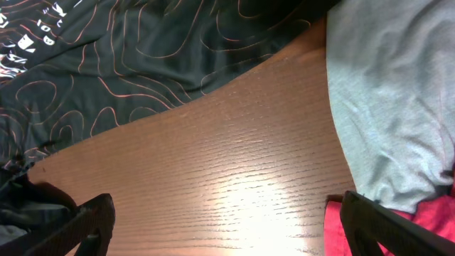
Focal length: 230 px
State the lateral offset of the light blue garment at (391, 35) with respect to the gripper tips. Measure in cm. 13 cm to the right
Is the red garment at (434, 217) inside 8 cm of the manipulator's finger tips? No
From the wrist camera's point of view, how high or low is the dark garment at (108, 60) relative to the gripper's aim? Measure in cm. 3 cm up
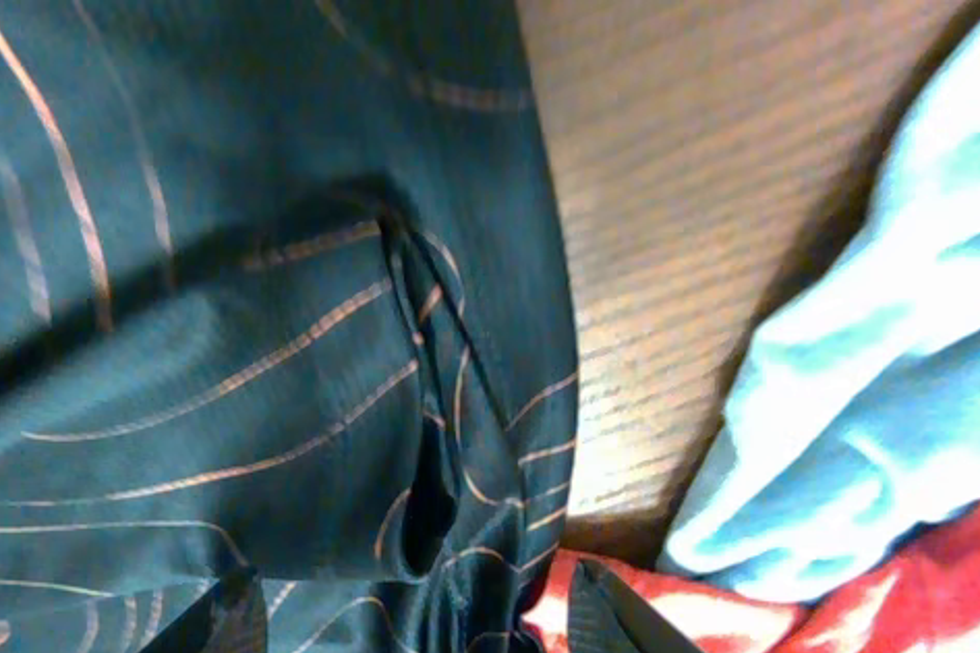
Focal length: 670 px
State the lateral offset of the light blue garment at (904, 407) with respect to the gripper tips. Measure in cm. 10 cm to the right
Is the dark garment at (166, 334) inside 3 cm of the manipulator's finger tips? No
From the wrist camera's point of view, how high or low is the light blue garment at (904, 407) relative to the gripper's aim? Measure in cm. 1 cm up
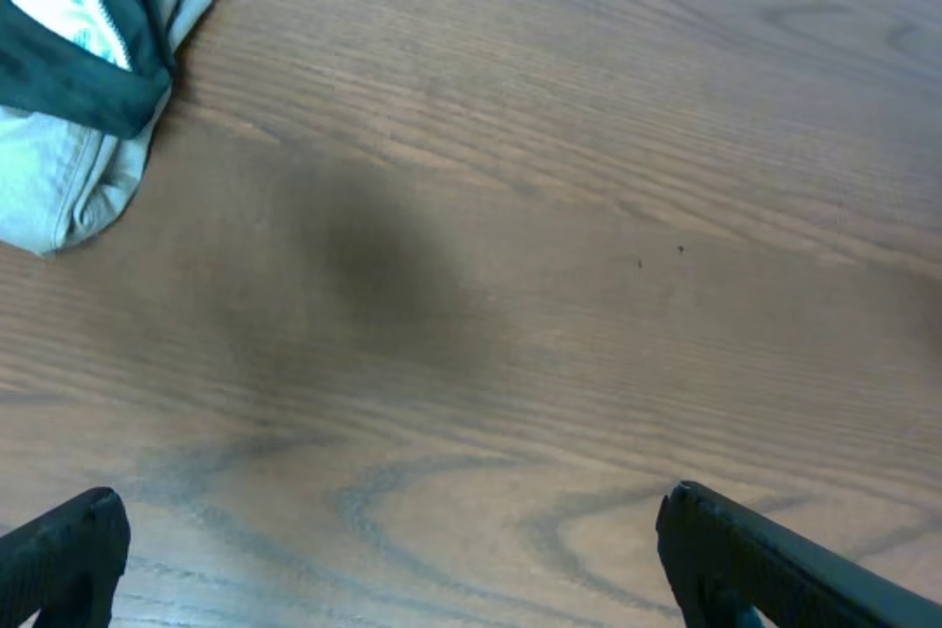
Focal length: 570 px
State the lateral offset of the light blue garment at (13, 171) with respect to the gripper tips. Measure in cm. 19 cm to the left
